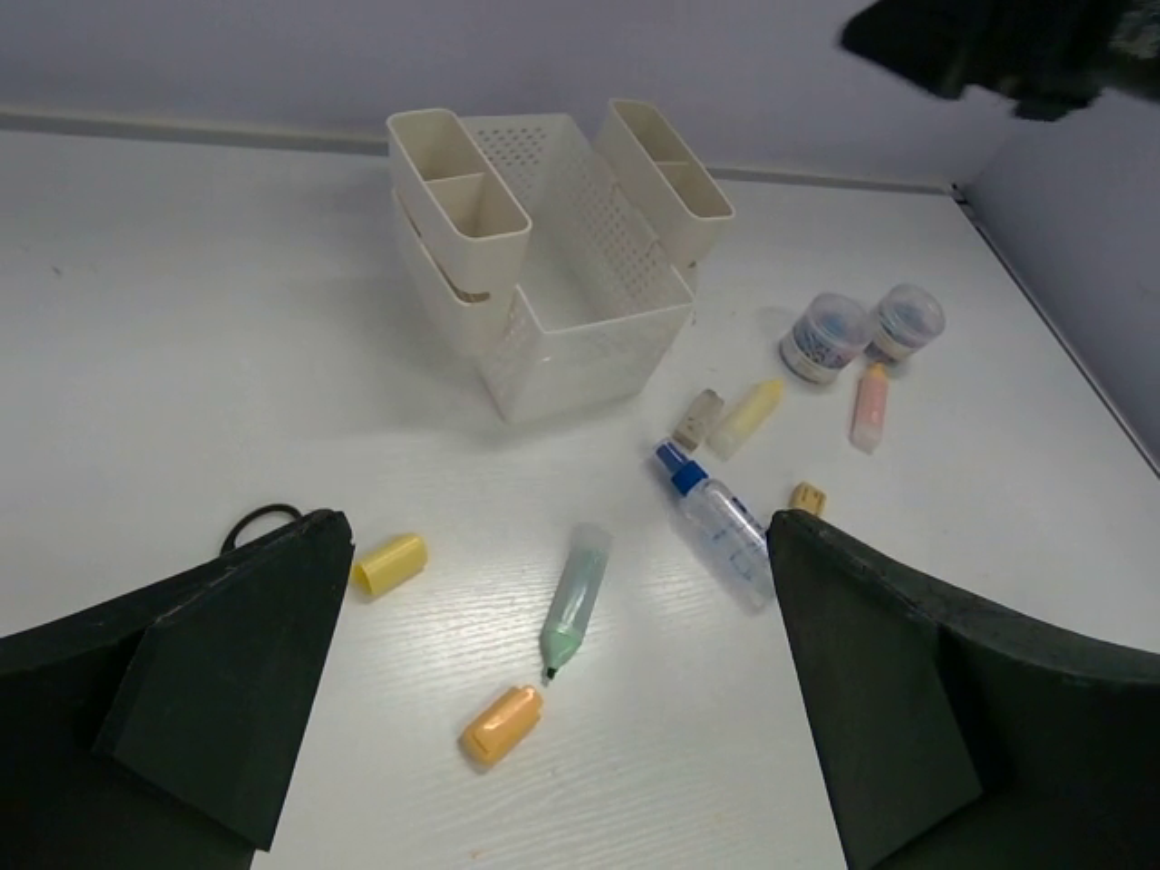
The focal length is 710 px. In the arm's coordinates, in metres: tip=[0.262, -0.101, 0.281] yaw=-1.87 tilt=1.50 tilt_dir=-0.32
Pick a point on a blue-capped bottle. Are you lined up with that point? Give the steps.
Blue-capped bottle: pixel (734, 535)
Going straight down, the gripper lands at: (423, 768)
Error right in the image ~ 0.186 m
Error up in the image ~ 0.153 m
Image right, in the arm's axes = (cos(yaw), sin(yaw)) = (cos(-1.87), sin(-1.87)) = (-0.295, -0.956)
Image up, in the arm's axes = (-sin(yaw), cos(yaw)) = (0.956, -0.295)
Move = error right * image right + error up * image up = 0.186 * (-0.295, -0.956) + 0.153 * (0.956, -0.295) = (0.091, -0.223) m
New position = tip + move = (0.262, -0.101) + (0.091, -0.223) = (0.353, -0.324) m
Distance to move = sqrt(0.091**2 + (-0.223)**2) = 0.241 m
Lined up (within 0.02 m)? 0.241 >= 0.02, so no
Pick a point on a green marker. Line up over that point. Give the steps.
Green marker: pixel (570, 611)
Going straight down, the gripper lands at: (423, 768)
Error right in the image ~ 0.074 m
Error up in the image ~ 0.090 m
Image right, in the arm's axes = (cos(yaw), sin(yaw)) = (cos(-1.87), sin(-1.87)) = (-0.295, -0.956)
Image up, in the arm's axes = (-sin(yaw), cos(yaw)) = (0.956, -0.295)
Move = error right * image right + error up * image up = 0.074 * (-0.295, -0.956) + 0.090 * (0.956, -0.295) = (0.064, -0.097) m
New position = tip + move = (0.262, -0.101) + (0.064, -0.097) = (0.326, -0.198) m
Distance to move = sqrt(0.064**2 + (-0.097)**2) = 0.116 m
Lined up before the move (within 0.02 m)? 0.116 >= 0.02, so no
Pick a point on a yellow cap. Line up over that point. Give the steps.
Yellow cap: pixel (401, 560)
Going straight down, the gripper lands at: (423, 768)
Error right in the image ~ -0.027 m
Error up in the image ~ 0.106 m
Image right, in the arm's axes = (cos(yaw), sin(yaw)) = (cos(-1.87), sin(-1.87)) = (-0.295, -0.956)
Image up, in the arm's axes = (-sin(yaw), cos(yaw)) = (0.956, -0.295)
Move = error right * image right + error up * image up = -0.027 * (-0.295, -0.956) + 0.106 * (0.956, -0.295) = (0.109, -0.005) m
New position = tip + move = (0.262, -0.101) + (0.109, -0.005) = (0.371, -0.106) m
Distance to move = sqrt(0.109**2 + (-0.005)**2) = 0.109 m
Lined up before the move (within 0.02 m)? 0.109 >= 0.02, so no
